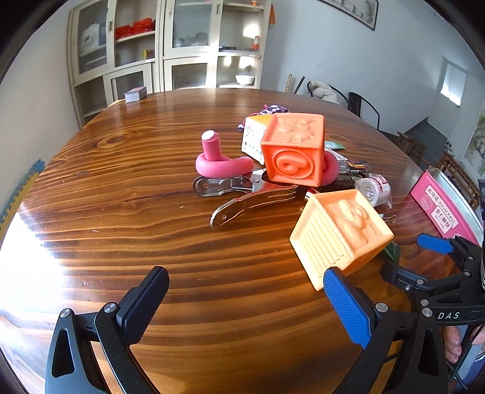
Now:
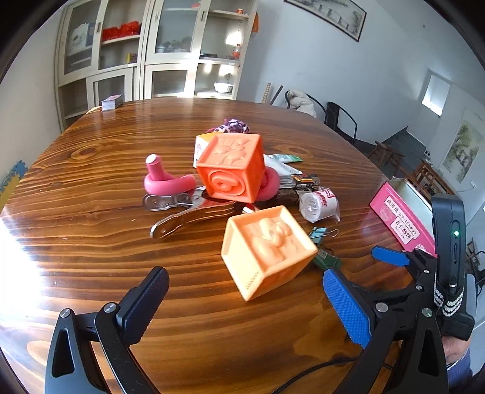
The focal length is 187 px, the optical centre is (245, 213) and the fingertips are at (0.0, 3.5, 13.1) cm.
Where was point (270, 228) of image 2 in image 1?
[350, 209]
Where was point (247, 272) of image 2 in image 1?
[327, 257]
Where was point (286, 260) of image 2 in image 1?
[369, 243]
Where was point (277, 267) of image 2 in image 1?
[363, 249]
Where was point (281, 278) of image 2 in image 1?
[359, 263]
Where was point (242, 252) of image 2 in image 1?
[324, 234]
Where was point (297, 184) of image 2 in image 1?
[351, 170]
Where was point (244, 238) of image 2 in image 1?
[330, 218]
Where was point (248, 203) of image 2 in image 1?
[312, 186]
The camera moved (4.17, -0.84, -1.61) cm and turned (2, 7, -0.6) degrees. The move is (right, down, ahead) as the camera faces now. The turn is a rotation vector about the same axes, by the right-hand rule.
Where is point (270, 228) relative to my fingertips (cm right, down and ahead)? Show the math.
In image 1: (350, 209)
Lens distortion: too large to triangulate
Depth by eye: about 14.4 cm
Right of the camera = (x - centre x) * depth / focal length = (270 - 245) * 14.4 / 187 = 1.9 cm
Down from the camera = (y - centre y) * depth / focal length = (228 - 213) * 14.4 / 187 = 1.2 cm
From the fingertips = (right, down, depth) - fingertips = (1.9, 1.2, 14.4) - (0.0, 3.5, 13.1) = (1.9, -2.3, 1.3) cm
Between the fingers? no
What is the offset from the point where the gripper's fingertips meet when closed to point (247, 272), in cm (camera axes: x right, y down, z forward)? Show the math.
In image 1: (327, 257)
Lens distortion: too large to triangulate
Depth by eye: about 13.4 cm
Right of the camera: about 0.1 cm
Down from the camera: about 4.4 cm
From the fingertips = (right, down, depth) - fingertips = (0.1, 4.4, 13.4) - (0.0, 3.5, 13.1) = (0.1, 0.9, 0.3) cm
Between the fingers? yes
